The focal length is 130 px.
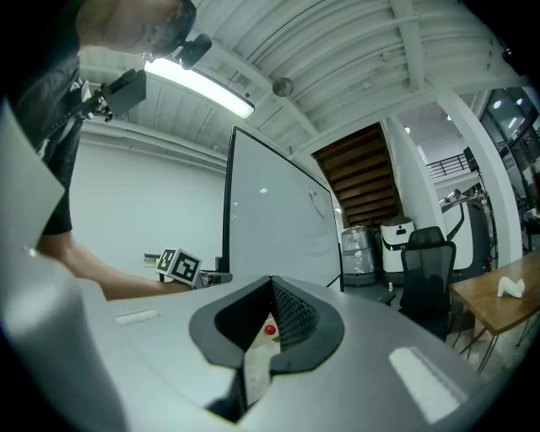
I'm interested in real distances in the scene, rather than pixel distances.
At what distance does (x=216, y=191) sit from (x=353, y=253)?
2.636 meters

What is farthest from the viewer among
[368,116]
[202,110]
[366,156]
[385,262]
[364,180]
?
[364,180]

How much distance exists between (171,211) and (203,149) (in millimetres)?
1038

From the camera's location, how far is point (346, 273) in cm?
191.5

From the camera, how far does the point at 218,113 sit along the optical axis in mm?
1383

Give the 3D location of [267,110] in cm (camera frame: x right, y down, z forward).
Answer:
(-4.0, -139.1, 141.8)

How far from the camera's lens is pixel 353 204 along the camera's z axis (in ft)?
8.056

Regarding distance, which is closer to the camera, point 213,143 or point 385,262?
point 385,262

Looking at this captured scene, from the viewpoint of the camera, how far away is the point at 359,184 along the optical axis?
86.89 inches

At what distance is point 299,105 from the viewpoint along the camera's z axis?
4.366 feet

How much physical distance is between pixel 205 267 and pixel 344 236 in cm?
233.1

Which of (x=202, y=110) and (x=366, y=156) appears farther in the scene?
(x=366, y=156)

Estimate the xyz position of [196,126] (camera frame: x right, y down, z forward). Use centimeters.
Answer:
(-110.8, -131.4, 150.9)

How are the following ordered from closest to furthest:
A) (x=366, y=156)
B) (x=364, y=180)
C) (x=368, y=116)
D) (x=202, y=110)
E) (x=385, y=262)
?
(x=368, y=116) < (x=202, y=110) < (x=385, y=262) < (x=366, y=156) < (x=364, y=180)

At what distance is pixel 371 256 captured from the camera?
168.0cm

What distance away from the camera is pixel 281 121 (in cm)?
160.0

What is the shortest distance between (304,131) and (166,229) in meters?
2.529

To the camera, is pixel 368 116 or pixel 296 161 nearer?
pixel 368 116

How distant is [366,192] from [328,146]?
1.243m

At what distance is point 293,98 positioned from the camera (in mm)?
1240

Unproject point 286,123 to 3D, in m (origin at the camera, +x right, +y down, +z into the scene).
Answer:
(0.230, -1.342, 1.641)

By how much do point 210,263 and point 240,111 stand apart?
6.734ft

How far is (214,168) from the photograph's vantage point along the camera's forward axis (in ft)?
6.928
